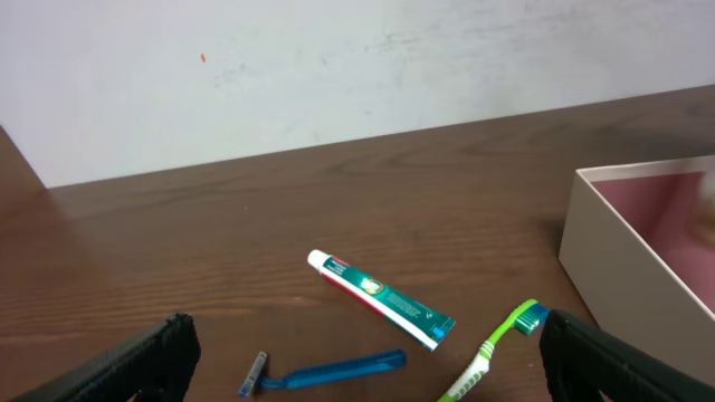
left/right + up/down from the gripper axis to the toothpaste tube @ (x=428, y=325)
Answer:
right: 5.2 centimetres, down: 13.3 centimetres
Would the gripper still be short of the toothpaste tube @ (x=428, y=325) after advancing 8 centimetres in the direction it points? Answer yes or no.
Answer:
yes
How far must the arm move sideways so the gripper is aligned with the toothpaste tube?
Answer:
right: 5.2 centimetres
